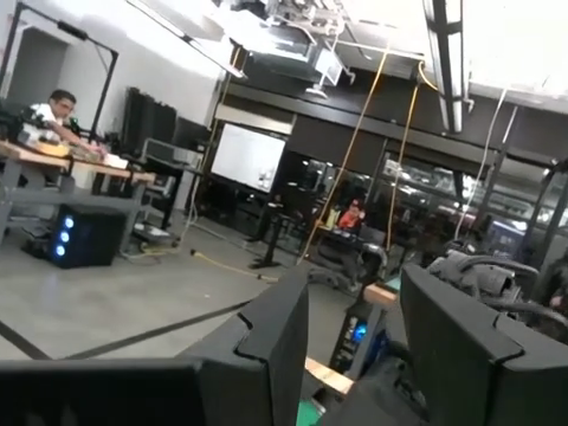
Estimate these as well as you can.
**Question:** checking depth order, the spot at pixel (x=331, y=381) or the spot at pixel (x=271, y=301) nearer the camera?
a) the spot at pixel (x=271, y=301)
b) the spot at pixel (x=331, y=381)
**Answer:** a)

**Question:** If I'm looking through this camera, how far away is the spot at pixel (x=327, y=295)?
a) 1.69 m
b) 2.77 m
c) 4.54 m
d) 7.44 m
**Answer:** c)

**Question:** The spot at pixel (x=366, y=51): more than 7 m from the lens or not?
a) No
b) Yes
**Answer:** a)

**Question:** Estimate the distance that separates the spot at pixel (x=78, y=182) and the spot at pixel (x=366, y=51).
a) 7.63 m
b) 3.63 m
c) 0.82 m
d) 1.73 m
**Answer:** b)

**Question:** How far off is the spot at pixel (x=78, y=182) from whoever took this picture?
a) 2.33 m
b) 3.71 m
**Answer:** b)

**Question:** Range to the spot at pixel (x=508, y=40)?
a) 5.32 m
b) 3.57 m
**Answer:** b)

**Question:** What distance separates the spot at pixel (x=327, y=295) from the spot at pixel (x=508, y=40)?
a) 3.31 m
b) 6.46 m
c) 12.61 m
**Answer:** a)

**Question:** How far off is the spot at pixel (x=133, y=252) from whoever took this picture?
a) 6.66 m
b) 2.28 m
c) 3.90 m
**Answer:** c)

